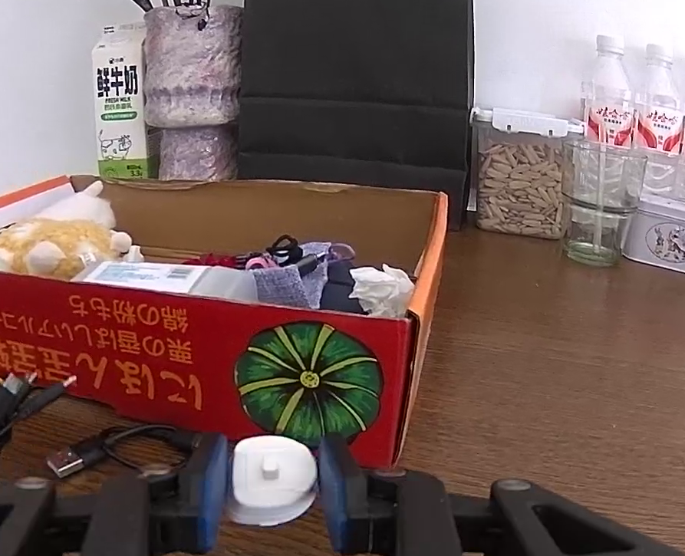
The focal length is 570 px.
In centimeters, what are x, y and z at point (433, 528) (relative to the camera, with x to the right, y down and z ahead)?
(1.4, 3.5, 7.5)

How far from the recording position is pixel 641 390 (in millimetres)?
294

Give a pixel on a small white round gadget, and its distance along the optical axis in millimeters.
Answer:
(272, 478), 116 millimeters

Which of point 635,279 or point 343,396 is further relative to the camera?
point 635,279

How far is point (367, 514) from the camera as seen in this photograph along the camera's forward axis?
0.09 m

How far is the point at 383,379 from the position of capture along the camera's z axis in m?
0.21

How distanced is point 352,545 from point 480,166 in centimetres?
52.4

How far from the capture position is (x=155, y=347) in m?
0.23

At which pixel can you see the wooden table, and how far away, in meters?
[617, 448], 0.244 meters

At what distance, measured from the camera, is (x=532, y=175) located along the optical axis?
0.55 m

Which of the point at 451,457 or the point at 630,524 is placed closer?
the point at 630,524

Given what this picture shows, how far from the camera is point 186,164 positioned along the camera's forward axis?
661 mm

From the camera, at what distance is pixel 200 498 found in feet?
0.30

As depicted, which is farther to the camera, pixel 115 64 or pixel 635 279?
pixel 115 64

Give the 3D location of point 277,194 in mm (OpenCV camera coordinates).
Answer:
(-49, -64, 429)

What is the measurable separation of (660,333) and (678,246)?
0.18 m

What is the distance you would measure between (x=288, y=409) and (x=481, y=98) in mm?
529

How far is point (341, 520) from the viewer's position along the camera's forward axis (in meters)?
0.09

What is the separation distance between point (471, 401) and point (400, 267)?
0.539ft
